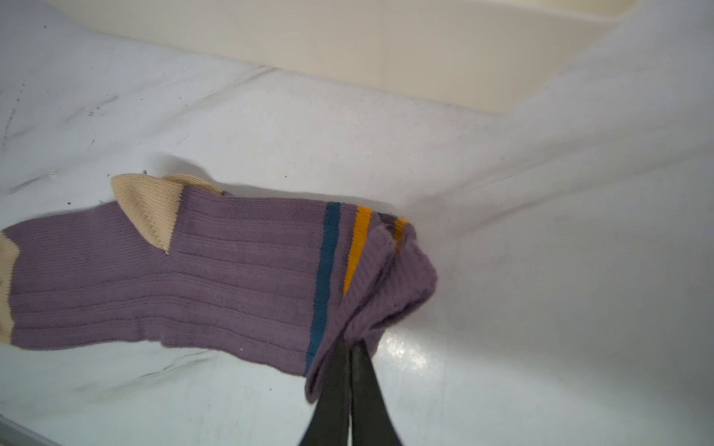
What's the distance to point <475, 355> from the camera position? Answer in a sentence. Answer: Point <475, 355> sits 13.7cm from the camera.
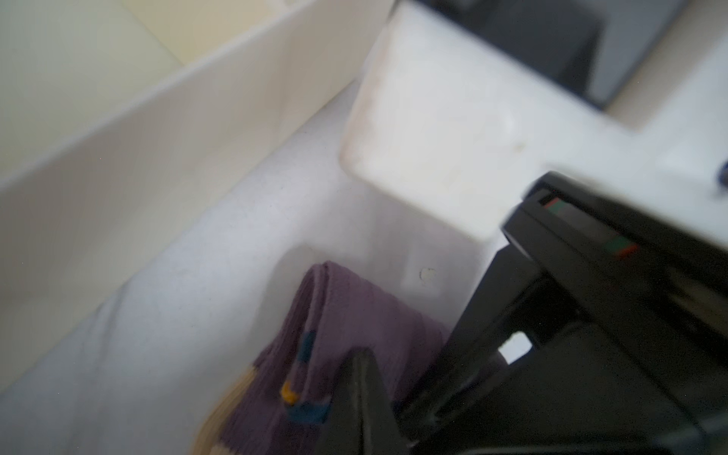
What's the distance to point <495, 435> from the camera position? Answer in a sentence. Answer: Point <495, 435> sits 6.5cm from the camera.
